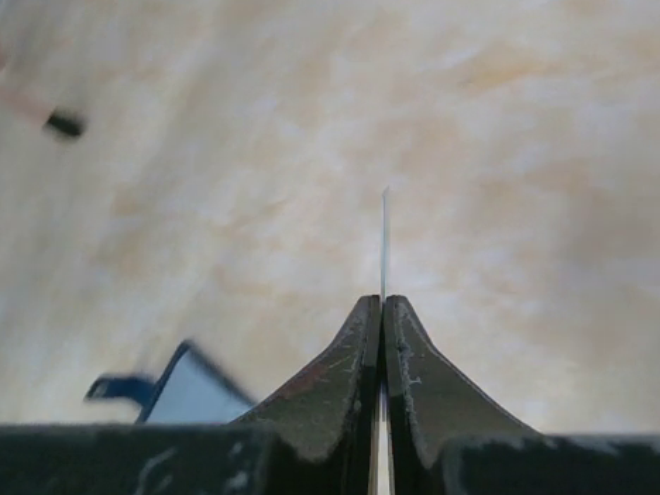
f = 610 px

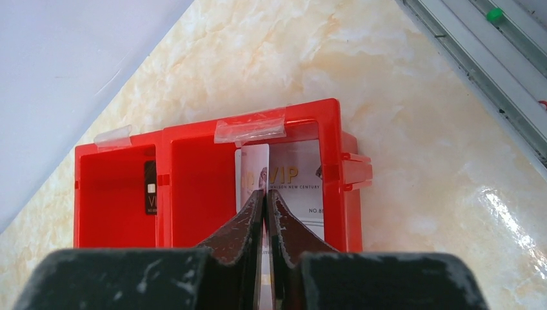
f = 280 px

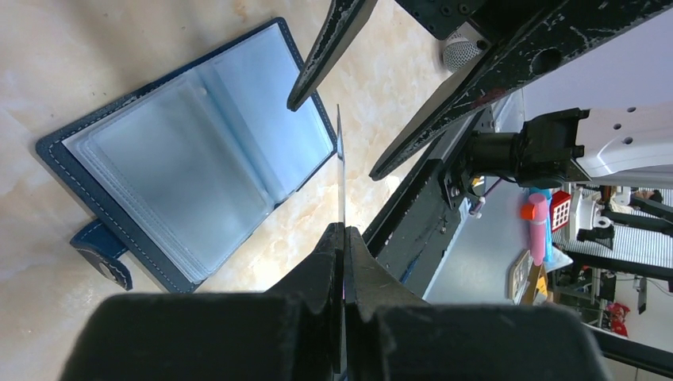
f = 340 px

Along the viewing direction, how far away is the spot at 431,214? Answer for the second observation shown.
17.5 cm
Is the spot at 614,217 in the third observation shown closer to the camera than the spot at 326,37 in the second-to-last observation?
no
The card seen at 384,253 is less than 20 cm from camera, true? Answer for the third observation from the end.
no
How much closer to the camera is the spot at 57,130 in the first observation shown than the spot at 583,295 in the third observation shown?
475.7 cm
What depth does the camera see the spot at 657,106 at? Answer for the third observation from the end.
29.9 cm
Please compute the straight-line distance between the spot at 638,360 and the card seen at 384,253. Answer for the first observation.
15.3 cm
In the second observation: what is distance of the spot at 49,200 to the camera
44.3 cm
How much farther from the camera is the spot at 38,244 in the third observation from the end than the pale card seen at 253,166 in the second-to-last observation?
34.2 cm
